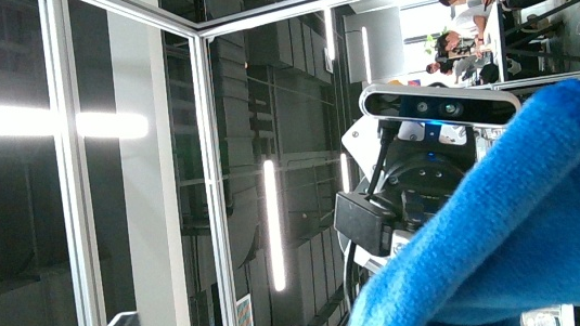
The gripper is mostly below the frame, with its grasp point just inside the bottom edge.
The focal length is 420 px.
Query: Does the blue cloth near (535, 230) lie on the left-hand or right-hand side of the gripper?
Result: Right
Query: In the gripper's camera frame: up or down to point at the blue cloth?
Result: Up
